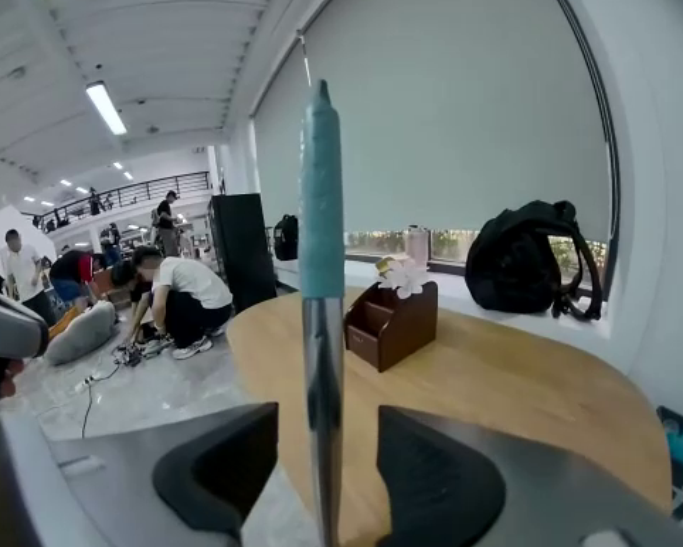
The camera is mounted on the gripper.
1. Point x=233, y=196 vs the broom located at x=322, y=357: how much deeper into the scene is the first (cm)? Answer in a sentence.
Subtracting the depth of the broom located at x=322, y=357 from that of point x=233, y=196 gives 143.8 cm.
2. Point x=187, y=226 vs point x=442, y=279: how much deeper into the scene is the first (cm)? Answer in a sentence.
Subtracting the depth of point x=442, y=279 from that of point x=187, y=226 gives 309.8 cm.
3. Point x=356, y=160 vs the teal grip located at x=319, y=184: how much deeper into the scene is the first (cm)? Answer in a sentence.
Subtracting the depth of the teal grip located at x=319, y=184 from that of point x=356, y=160 gives 125.3 cm.
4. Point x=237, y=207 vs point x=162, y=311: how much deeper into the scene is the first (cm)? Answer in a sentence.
Subtracting the depth of point x=162, y=311 from that of point x=237, y=207 gives 48.9 cm.
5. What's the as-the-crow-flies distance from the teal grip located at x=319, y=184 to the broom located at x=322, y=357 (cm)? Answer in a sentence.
Taking depth into account, the teal grip located at x=319, y=184 and the broom located at x=322, y=357 are 7.9 cm apart.
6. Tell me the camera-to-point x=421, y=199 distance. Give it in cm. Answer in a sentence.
From the lens, point x=421, y=199 is about 105.5 cm away.
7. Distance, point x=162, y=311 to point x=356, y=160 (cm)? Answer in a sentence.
From point x=162, y=311 to point x=356, y=160 it is 156.2 cm.
